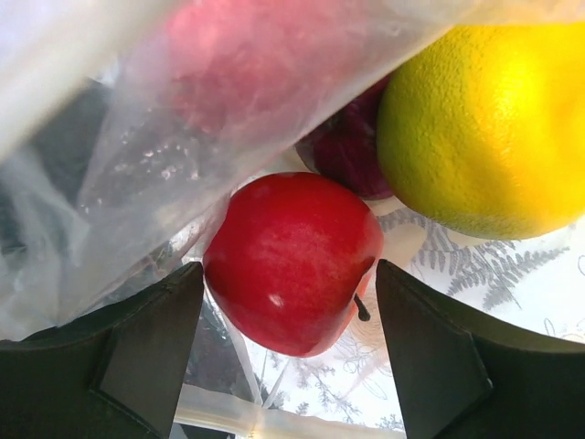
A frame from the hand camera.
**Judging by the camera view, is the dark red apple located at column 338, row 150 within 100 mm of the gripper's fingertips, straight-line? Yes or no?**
Yes.

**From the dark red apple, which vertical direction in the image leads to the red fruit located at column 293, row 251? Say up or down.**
down

